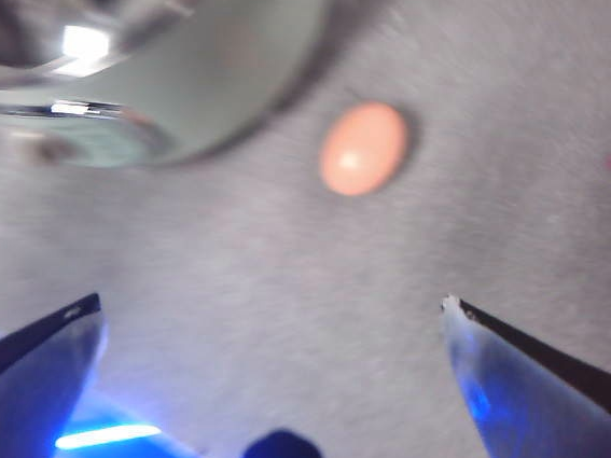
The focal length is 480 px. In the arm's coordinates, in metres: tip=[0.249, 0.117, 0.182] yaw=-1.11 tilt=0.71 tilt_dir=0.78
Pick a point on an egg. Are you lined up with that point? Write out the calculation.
Egg: at (362, 148)
Where the gripper would land if lowered straight down: (345, 336)
Gap right in the picture ≈ 0.018 m
Gap up in the picture ≈ 0.104 m
Picture right, in the arm's axes = (cos(yaw), sin(yaw)) = (cos(-1.11), sin(-1.11)) = (0.445, -0.896)
Picture up, in the arm's axes = (-sin(yaw), cos(yaw)) = (0.896, 0.445)
Move = gap right × picture right + gap up × picture up = 0.018 × (0.445, -0.896) + 0.104 × (0.896, 0.445) = (0.101, 0.030) m
Goal = tip + move = (0.249, 0.117) + (0.101, 0.030) = (0.350, 0.147) m
Distance to move = √(0.101² + 0.030²) = 0.105 m
Lined up (within 0.02 m)? 0.105 ≥ 0.02, so no
